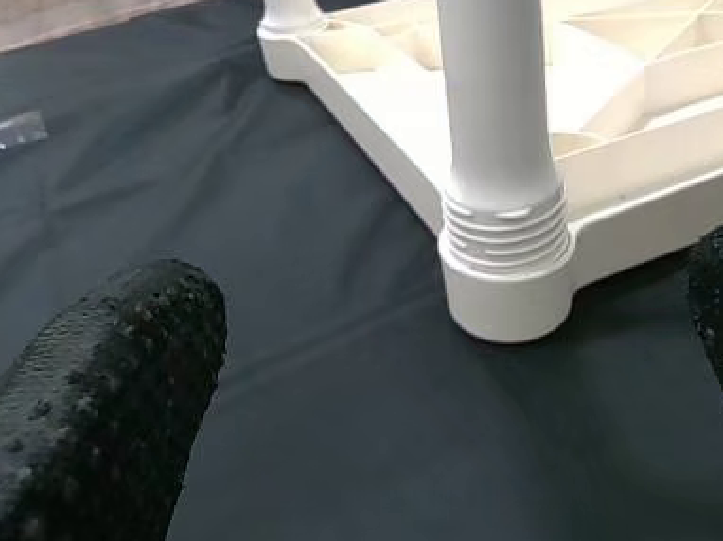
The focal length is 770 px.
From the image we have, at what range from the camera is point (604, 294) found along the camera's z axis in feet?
0.983

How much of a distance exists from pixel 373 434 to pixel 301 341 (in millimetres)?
60

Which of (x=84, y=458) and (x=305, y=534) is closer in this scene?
(x=84, y=458)

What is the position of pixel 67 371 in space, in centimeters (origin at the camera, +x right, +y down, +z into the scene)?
(-2.6, 0.9, 7.2)

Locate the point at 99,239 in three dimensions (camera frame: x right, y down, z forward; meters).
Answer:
(-0.133, -0.017, 0.400)

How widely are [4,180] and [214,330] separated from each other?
1.403ft

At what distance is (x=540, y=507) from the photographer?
9.14 inches

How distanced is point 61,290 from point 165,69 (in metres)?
0.285

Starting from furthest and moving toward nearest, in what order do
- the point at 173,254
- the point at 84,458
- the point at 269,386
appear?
the point at 173,254 > the point at 269,386 > the point at 84,458

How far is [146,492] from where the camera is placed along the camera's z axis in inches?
3.06

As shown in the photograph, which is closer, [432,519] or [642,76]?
[432,519]

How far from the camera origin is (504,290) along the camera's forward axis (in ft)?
0.899

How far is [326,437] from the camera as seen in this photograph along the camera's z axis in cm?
26.9

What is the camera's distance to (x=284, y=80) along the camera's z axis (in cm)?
53.8

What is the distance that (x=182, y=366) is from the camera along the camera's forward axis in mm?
88

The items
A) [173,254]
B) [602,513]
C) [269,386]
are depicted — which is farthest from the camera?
[173,254]

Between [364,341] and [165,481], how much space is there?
0.223 m

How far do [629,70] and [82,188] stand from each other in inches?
12.26

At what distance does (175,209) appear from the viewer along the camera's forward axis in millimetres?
415

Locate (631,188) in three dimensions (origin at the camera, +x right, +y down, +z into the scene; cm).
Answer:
(10.9, -3.4, 30.5)

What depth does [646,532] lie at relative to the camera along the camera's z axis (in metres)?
0.220

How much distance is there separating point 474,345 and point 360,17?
0.306 metres

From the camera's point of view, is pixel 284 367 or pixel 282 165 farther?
pixel 282 165
